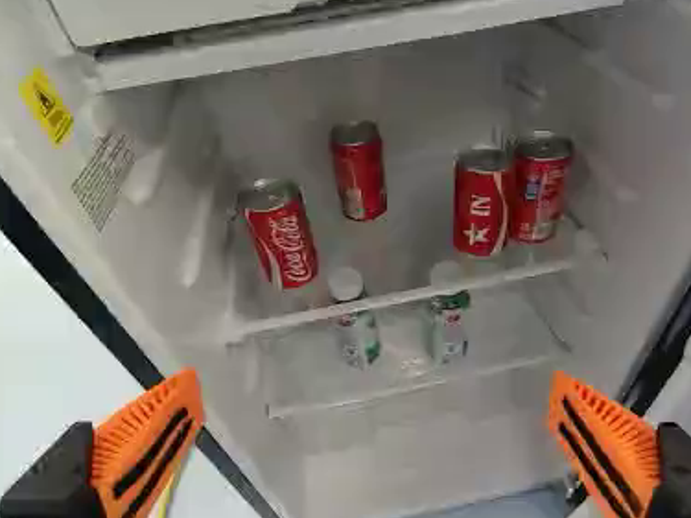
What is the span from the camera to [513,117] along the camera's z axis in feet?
1.885

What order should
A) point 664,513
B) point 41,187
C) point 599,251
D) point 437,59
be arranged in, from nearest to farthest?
1. point 664,513
2. point 41,187
3. point 599,251
4. point 437,59

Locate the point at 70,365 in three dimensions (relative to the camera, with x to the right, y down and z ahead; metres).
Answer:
(-0.571, 0.226, 0.942)

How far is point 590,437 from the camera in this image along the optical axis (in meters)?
0.138

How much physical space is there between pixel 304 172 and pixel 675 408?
0.506 meters

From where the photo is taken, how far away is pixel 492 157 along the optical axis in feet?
1.342

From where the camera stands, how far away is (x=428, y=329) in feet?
1.792

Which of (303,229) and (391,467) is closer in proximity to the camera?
(303,229)

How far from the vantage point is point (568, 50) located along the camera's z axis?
42.9cm

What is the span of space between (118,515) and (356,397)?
46.3 cm

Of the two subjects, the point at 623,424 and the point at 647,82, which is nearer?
the point at 623,424

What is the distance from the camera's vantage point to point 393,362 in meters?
0.586

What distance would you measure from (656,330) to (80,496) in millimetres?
448

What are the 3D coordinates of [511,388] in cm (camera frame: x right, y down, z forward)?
(27.2, 21.3, 69.4)

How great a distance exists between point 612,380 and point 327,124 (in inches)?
18.46

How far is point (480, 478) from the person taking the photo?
64.0cm

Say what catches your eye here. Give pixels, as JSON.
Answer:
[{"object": "shelf", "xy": [404, 297]}]

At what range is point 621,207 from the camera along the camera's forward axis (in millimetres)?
392
